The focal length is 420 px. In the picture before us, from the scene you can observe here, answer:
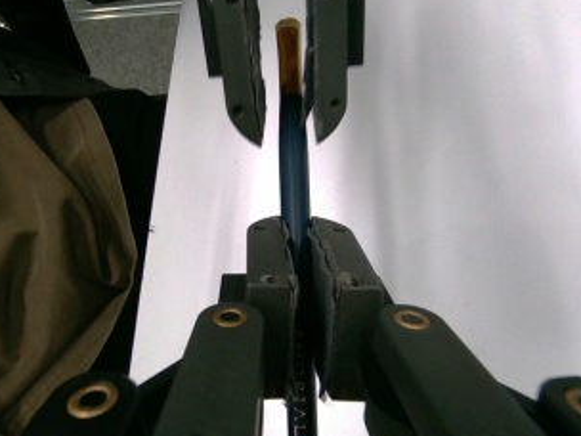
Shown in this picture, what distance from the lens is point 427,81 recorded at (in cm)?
23.4

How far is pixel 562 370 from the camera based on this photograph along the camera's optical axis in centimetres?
17.8

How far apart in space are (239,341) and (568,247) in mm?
186

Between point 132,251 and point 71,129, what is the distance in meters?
0.120

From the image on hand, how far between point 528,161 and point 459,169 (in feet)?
0.106

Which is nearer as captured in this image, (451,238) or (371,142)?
(451,238)

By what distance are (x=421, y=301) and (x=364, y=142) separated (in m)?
0.086

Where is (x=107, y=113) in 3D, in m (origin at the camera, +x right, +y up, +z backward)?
(-0.158, 0.090, -0.345)

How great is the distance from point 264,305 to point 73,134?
0.316 metres

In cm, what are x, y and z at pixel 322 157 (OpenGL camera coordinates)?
(1.6, 3.2, -22.1)

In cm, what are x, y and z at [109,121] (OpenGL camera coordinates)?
(-15.4, 8.2, -34.0)

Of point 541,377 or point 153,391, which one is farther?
point 541,377

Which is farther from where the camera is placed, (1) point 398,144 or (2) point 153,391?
(1) point 398,144

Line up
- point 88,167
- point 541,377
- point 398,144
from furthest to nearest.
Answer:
point 88,167
point 398,144
point 541,377

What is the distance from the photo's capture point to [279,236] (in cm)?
10.0

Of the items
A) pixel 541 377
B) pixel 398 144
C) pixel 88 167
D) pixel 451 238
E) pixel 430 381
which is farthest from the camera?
pixel 88 167

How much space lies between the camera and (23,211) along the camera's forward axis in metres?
0.279

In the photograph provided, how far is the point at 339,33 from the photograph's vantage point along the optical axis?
91 mm

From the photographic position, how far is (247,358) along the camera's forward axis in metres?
0.062

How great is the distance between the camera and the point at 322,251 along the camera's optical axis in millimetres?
93

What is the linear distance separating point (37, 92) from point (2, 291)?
180mm

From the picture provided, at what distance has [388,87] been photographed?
9.24 inches

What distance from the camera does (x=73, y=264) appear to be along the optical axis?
0.935 feet
